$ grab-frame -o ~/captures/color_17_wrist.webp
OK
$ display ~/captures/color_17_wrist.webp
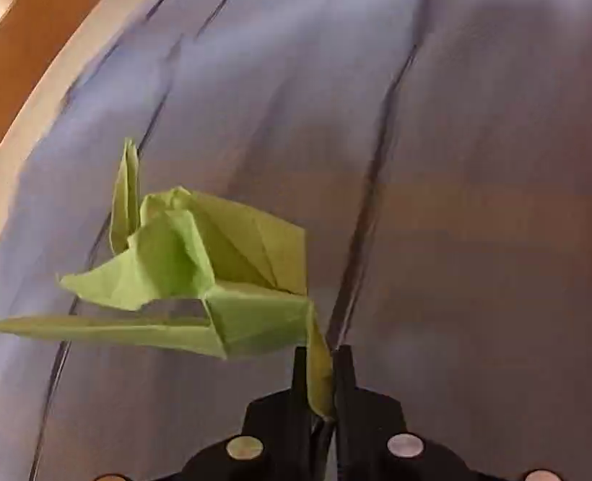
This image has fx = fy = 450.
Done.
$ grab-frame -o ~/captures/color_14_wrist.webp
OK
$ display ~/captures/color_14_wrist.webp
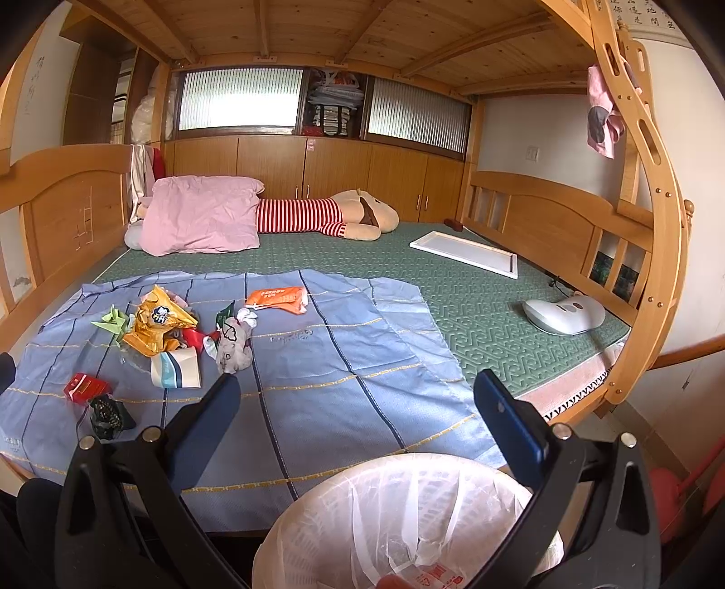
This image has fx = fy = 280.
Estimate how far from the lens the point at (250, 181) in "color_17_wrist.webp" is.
0.183m

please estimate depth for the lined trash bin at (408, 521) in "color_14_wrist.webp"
0.254m

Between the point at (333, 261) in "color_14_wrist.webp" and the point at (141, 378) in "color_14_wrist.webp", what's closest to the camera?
the point at (141, 378) in "color_14_wrist.webp"

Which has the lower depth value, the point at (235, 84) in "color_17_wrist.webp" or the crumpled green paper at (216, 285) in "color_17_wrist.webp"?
the crumpled green paper at (216, 285) in "color_17_wrist.webp"

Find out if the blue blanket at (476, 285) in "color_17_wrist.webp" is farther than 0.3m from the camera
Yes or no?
no

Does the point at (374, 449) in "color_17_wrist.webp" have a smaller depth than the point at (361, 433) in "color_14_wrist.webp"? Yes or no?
yes

